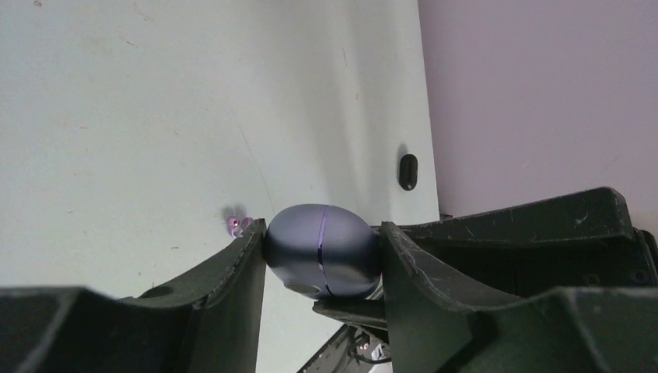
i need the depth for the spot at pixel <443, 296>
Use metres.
0.070 metres.
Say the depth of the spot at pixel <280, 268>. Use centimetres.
13.3 centimetres.
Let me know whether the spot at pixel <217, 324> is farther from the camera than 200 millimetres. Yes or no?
No.
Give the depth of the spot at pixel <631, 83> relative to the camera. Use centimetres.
50.8 centimetres.
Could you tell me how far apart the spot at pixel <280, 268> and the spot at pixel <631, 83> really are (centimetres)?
64.2 centimetres.
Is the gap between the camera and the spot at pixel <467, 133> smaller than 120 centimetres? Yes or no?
Yes.
